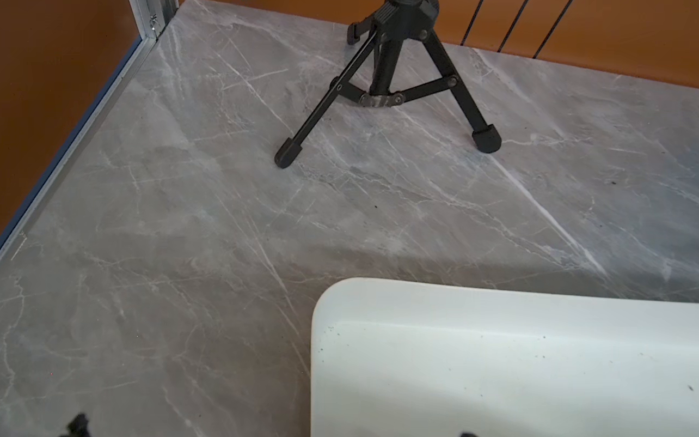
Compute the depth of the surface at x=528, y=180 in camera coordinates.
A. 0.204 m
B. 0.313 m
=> B
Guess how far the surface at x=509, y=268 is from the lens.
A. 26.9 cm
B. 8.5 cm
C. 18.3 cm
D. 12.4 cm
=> A
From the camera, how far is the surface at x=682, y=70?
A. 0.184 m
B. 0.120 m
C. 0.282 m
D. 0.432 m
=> D
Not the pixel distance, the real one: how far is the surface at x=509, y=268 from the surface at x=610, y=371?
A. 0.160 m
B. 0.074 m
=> B
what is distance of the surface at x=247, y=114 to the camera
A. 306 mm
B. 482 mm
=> A
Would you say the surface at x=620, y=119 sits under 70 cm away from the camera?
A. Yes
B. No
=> A
